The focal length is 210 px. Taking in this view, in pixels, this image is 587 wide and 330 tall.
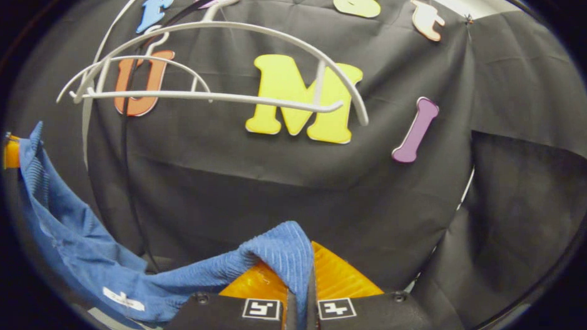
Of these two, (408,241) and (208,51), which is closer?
(208,51)

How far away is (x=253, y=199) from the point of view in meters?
0.687

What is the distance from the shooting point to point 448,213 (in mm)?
750

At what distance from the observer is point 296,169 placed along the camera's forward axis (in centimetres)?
66.7

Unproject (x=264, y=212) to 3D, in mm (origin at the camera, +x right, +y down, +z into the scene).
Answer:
(-106, 193, 703)

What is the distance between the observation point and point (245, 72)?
0.570 m

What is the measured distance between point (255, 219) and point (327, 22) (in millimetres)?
846

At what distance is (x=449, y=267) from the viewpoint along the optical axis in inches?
25.18

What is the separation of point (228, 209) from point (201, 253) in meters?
0.309

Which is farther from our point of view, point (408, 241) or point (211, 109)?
point (408, 241)

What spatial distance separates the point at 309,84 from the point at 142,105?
591 millimetres

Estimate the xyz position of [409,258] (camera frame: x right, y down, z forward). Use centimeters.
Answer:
(59.8, 55.2, 81.1)

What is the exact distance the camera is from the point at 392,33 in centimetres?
52.6

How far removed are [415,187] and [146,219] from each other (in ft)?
3.788

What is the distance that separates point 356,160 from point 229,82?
0.516m

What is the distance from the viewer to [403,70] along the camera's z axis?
57.2cm

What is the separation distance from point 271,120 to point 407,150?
19.73 inches

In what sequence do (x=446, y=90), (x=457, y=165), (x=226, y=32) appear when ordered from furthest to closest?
(x=457, y=165), (x=446, y=90), (x=226, y=32)

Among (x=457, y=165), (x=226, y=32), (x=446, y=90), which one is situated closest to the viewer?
(x=226, y=32)

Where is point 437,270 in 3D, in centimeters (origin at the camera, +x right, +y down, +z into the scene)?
(73.6, 61.6, 69.5)

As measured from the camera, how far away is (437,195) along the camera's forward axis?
0.720 metres

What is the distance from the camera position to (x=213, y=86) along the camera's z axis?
575 millimetres

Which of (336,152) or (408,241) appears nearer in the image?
(336,152)
